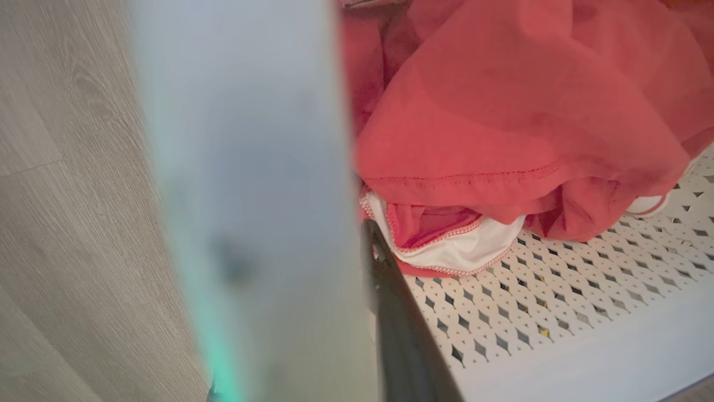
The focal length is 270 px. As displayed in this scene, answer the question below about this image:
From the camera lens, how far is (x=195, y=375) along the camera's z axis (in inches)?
19.53

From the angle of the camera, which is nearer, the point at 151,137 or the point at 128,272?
the point at 151,137

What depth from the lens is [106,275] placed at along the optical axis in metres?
0.397

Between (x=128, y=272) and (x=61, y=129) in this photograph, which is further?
(x=128, y=272)

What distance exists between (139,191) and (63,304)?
9.40 inches

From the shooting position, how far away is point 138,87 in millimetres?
324

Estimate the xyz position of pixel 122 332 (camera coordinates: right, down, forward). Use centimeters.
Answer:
(-38.5, 23.4, 43.5)

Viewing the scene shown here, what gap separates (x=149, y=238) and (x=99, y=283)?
0.373 feet

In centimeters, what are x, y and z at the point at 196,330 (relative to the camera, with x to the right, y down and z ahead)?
(-27.2, 23.8, 45.9)

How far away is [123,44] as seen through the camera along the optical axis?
307 mm

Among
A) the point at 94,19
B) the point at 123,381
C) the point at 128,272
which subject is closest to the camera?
the point at 94,19

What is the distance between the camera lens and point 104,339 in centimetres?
43.3

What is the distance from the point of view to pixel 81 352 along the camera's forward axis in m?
0.433

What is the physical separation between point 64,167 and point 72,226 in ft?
0.281

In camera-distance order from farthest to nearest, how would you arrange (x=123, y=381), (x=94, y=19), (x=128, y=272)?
(x=123, y=381) > (x=128, y=272) > (x=94, y=19)

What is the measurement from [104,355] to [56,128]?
1.267ft

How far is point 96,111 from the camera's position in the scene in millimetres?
324

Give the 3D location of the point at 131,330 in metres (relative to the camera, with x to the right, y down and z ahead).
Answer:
(-0.370, 0.232, 0.437)

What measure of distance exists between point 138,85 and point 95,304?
0.348 metres

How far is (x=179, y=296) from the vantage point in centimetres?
43.0

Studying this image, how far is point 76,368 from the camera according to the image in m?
0.442

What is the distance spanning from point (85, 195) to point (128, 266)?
0.385 feet
